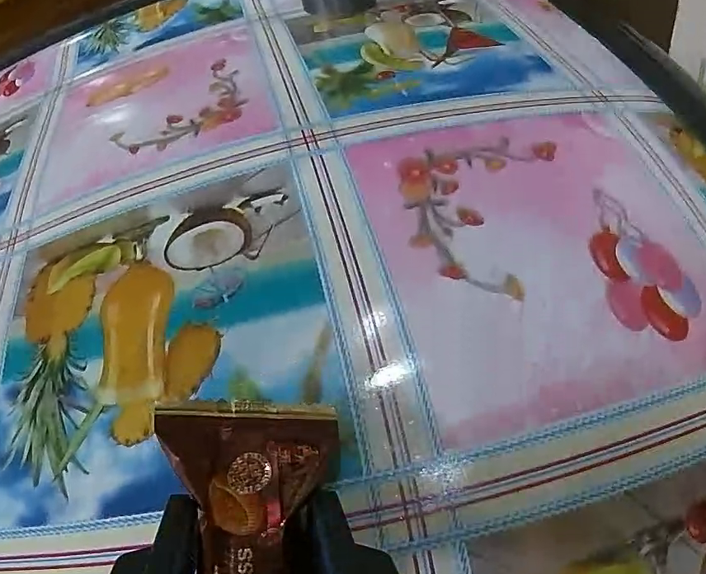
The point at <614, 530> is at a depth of 0.112 m.
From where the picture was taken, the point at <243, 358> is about 0.152 m away.
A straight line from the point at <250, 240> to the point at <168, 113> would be 0.110 m long.
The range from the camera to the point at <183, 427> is 0.110 m.
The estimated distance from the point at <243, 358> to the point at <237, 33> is 0.232 m.
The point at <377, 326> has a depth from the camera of 0.155 m.
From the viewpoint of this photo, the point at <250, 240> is 0.181 m away.
